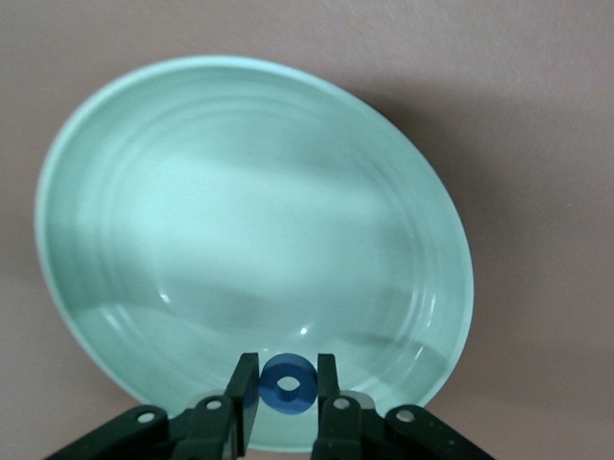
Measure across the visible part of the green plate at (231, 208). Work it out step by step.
True span ≈ 18.6 cm
Opposite edges: (36, 235), (463, 233)
Span in the image = √((463 − 36)² + (235 − 233)²) = 427 px
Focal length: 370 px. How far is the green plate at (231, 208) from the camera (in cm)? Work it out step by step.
Depth = focal length × true span / span in the image = 370 × 18.6 / 427 = 16.1 cm
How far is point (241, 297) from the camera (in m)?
0.192
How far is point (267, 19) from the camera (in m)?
0.144
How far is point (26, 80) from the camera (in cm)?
17.0
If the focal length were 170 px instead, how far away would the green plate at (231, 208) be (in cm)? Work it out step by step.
Depth = focal length × true span / span in the image = 170 × 18.6 / 427 = 7.4 cm
